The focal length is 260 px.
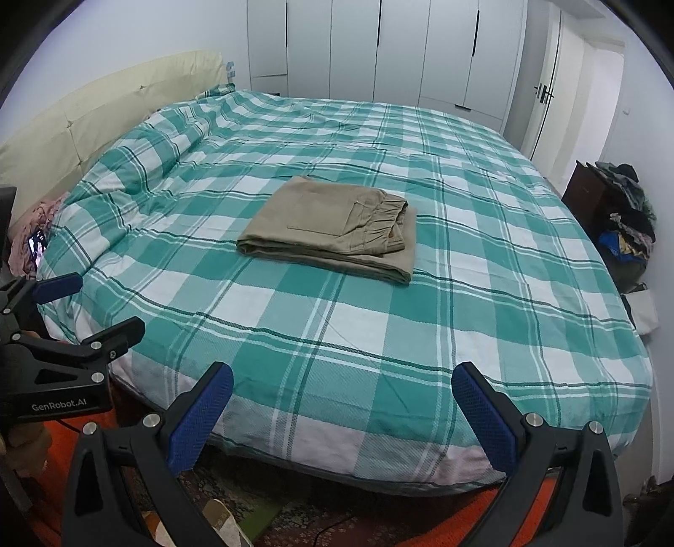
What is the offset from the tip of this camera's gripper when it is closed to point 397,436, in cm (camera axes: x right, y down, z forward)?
(6.0, 12.3, 11.6)

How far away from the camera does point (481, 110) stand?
1595 mm

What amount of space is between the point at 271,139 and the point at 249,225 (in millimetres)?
590

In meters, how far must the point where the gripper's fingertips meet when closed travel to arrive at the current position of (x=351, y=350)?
0.18

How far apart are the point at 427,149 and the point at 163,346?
93.7 cm

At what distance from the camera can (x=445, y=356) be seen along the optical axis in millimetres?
308

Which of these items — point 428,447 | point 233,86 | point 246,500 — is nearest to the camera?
point 428,447

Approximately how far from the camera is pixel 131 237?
1.578 feet

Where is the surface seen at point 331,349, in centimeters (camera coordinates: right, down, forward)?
(-1.2, 7.3, 30.9)

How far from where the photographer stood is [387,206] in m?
0.48

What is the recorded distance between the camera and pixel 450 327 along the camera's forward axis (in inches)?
13.64

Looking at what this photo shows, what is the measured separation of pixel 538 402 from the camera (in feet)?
0.83

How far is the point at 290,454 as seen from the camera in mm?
257

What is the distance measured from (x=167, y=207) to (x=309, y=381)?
614 mm

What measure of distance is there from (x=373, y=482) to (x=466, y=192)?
0.68 meters

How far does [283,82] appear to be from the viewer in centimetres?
175.1

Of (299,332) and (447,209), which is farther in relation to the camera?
(447,209)

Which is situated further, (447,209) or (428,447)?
(447,209)

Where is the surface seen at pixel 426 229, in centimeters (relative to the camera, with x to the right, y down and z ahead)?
(17.1, -12.0, 49.2)

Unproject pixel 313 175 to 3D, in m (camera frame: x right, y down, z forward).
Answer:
(-0.072, -0.292, 0.618)

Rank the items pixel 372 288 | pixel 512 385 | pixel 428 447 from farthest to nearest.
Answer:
pixel 372 288, pixel 512 385, pixel 428 447

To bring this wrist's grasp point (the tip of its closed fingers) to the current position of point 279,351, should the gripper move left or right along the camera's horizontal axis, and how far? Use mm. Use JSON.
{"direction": "left", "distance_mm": 77}

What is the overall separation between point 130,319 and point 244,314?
22.2 centimetres

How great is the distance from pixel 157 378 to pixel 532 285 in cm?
65.6

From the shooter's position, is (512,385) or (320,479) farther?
(320,479)

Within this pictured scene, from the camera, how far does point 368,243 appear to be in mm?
421

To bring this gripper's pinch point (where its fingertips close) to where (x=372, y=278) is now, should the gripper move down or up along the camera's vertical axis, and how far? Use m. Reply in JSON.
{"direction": "up", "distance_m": 0.053}
